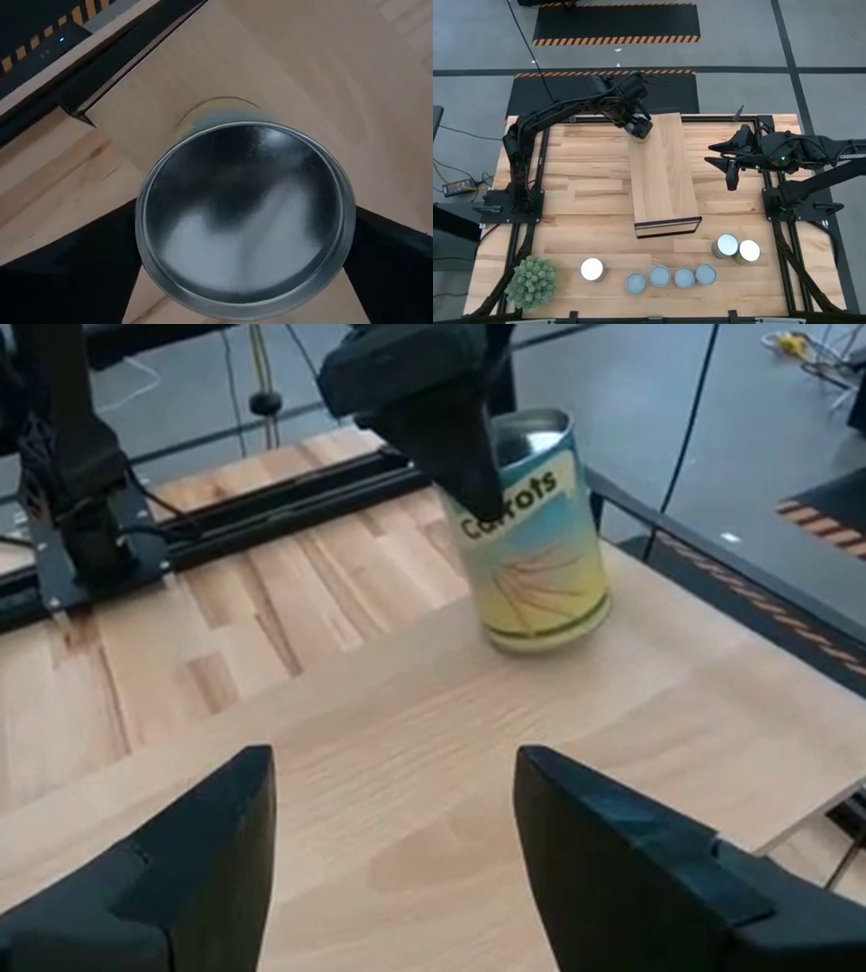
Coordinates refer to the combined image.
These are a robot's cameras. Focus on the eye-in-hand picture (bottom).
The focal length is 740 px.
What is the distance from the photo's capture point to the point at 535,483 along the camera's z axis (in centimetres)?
33.6

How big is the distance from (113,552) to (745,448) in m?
2.359

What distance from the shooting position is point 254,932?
3.45 inches

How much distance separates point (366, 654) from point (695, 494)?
2.195 m

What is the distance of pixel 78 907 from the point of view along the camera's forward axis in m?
0.057

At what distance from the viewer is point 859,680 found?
382mm

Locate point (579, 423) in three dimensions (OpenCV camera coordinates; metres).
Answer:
(0.521, -0.820, 2.792)

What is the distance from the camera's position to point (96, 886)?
61 mm

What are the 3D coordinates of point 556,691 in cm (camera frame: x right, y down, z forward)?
(5.9, 2.2, 37.8)

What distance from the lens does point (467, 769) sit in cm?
34.4

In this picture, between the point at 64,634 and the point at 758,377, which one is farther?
the point at 758,377

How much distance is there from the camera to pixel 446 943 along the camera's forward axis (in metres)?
0.283

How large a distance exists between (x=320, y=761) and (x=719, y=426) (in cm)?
268.6

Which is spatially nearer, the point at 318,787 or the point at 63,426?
the point at 318,787

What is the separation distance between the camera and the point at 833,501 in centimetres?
228.9

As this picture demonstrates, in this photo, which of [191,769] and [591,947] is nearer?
[591,947]

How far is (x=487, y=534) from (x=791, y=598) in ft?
0.511
